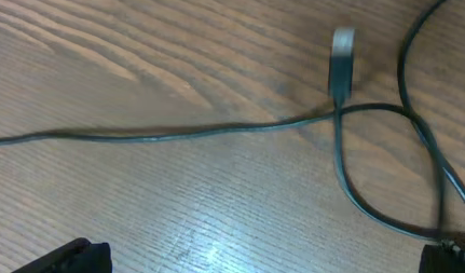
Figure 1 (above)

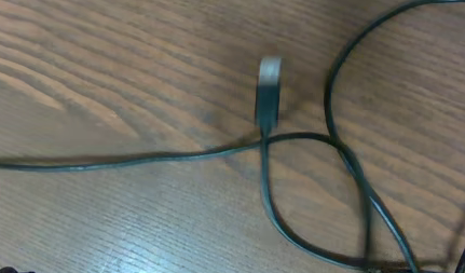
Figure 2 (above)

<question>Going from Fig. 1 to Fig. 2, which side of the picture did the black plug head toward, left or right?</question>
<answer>left</answer>
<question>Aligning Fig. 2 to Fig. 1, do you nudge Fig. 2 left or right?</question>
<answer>right</answer>
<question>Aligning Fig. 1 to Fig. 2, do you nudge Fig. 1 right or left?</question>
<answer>left</answer>
